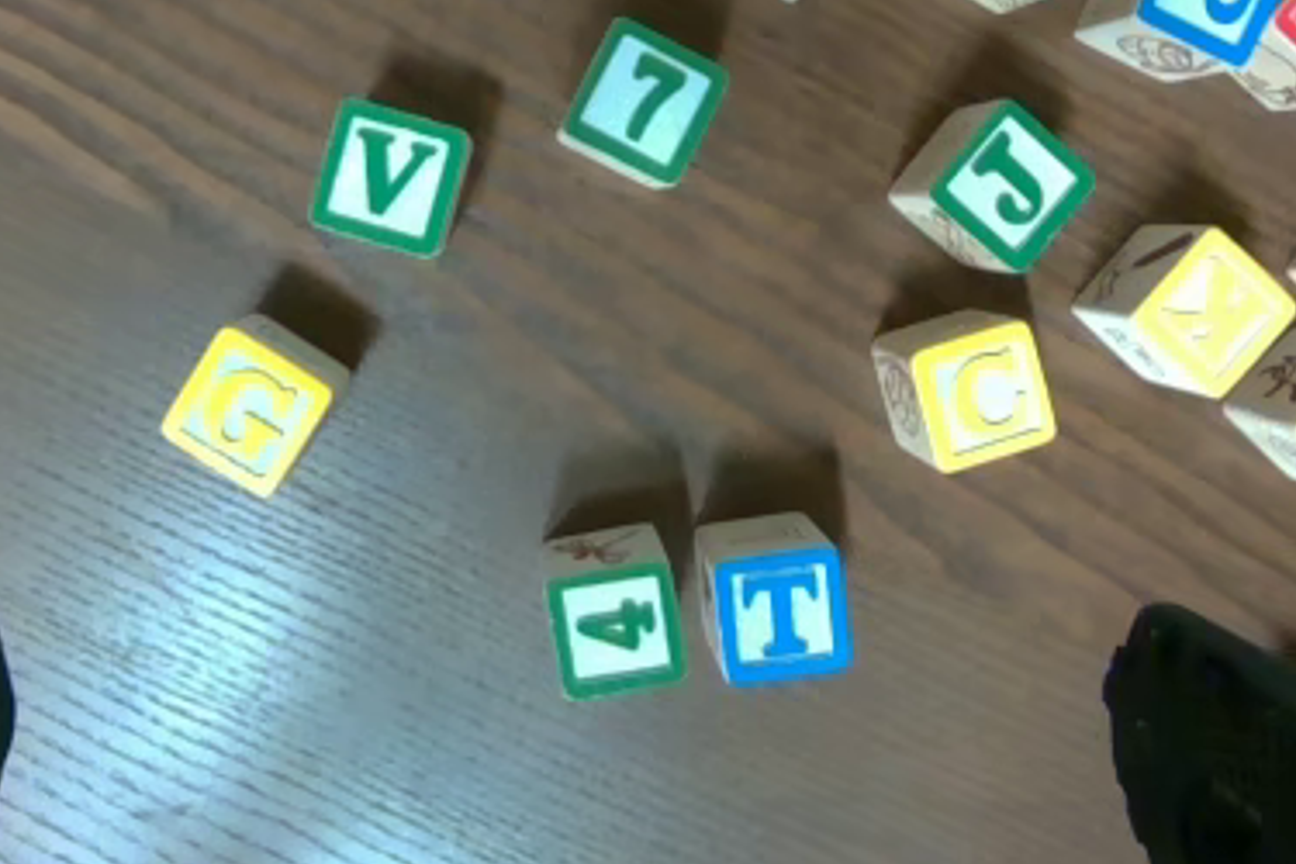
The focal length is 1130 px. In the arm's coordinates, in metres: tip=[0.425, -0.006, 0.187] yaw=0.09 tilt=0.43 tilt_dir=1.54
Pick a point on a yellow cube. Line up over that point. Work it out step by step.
Yellow cube: at (260, 388)
Going straight down, the gripper lands at: (503, 381)
Error right in the image ≈ -0.056 m
Error up in the image ≈ 0.002 m
Image right, in the arm's axes = (cos(yaw), sin(yaw)) = (cos(0.09), sin(0.09)) = (0.996, 0.090)
Image up, in the arm's axes = (-sin(yaw), cos(yaw)) = (-0.090, 0.996)
Move = error right × image right + error up × image up = -0.056 × (0.996, 0.090) + 0.002 × (-0.090, 0.996) = (-0.056, -0.003) m
New position = tip + move = (0.425, -0.006) + (-0.056, -0.003) = (0.369, -0.009) m
Length of the move = √((-0.056)² + (-0.003)²) = 0.056 m
Lined up before the move (within 0.02 m)? 0.056 ≥ 0.02, so no
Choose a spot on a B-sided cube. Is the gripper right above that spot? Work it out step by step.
B-sided cube: at (993, 188)
Going straight down, the gripper lands at: (503, 381)
Error right in the image ≈ 0.112 m
Error up in the image ≈ 0.050 m
Image right, in the arm's axes = (cos(yaw), sin(yaw)) = (cos(0.09), sin(0.09)) = (0.996, 0.090)
Image up, in the arm's axes = (-sin(yaw), cos(yaw)) = (-0.090, 0.996)
Move = error right × image right + error up × image up = 0.112 × (0.996, 0.090) + 0.050 × (-0.090, 0.996) = (0.107, 0.060) m
New position = tip + move = (0.425, -0.006) + (0.107, 0.060) = (0.532, 0.054) m
Length of the move = √(0.107² + 0.060²) = 0.123 m
Lined up (within 0.02 m)? 0.123 ≥ 0.02, so no
